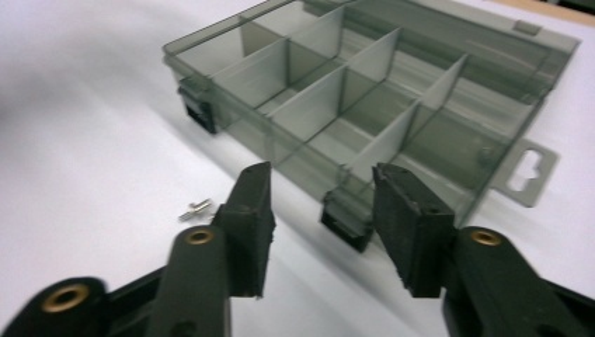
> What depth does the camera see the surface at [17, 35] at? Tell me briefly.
The surface at [17, 35] sits 27.8cm from the camera.
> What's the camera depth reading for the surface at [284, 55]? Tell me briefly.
The camera sees the surface at [284, 55] at a depth of 20.8cm.
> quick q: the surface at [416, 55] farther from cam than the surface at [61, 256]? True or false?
true
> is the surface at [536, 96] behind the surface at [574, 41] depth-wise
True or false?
false
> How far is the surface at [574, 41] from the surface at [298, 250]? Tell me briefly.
distance from the surface at [574, 41] to the surface at [298, 250] is roughly 30.0cm
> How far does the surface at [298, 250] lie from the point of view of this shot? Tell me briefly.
The surface at [298, 250] sits 15.3cm from the camera.
